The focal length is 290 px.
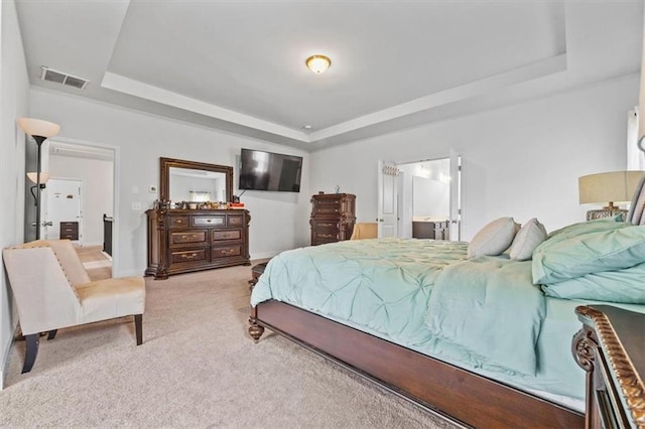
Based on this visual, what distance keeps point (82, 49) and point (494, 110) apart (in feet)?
16.4

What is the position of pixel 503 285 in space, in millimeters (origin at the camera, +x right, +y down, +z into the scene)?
(750, 295, 1197)

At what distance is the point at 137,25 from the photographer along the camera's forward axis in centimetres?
270

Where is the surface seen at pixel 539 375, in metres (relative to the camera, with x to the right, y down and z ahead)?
(0.80, 0.60, 1.07)

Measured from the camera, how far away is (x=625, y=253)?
3.19 ft

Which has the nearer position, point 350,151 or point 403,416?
point 403,416

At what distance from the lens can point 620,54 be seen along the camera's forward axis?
2779 mm

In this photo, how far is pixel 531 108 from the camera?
384 cm

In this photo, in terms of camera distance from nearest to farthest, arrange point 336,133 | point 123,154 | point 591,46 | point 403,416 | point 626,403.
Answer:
point 626,403 < point 403,416 < point 591,46 < point 123,154 < point 336,133

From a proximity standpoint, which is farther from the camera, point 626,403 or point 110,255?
point 110,255

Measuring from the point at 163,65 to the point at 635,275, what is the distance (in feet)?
14.1

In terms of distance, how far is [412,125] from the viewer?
4.98 metres

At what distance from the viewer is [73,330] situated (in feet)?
8.15

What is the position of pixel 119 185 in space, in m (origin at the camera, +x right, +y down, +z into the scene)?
(-3.06, -0.43, 4.34)

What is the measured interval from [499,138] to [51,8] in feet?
16.5

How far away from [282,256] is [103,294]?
130cm

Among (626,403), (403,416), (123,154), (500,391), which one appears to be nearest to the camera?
(626,403)

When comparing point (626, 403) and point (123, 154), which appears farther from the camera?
point (123, 154)

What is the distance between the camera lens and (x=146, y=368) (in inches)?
73.6

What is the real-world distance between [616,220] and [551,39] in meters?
2.29

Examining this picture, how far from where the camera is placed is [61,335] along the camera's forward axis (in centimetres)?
237

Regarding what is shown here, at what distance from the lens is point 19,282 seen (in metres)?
1.79

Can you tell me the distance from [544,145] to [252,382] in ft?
14.2
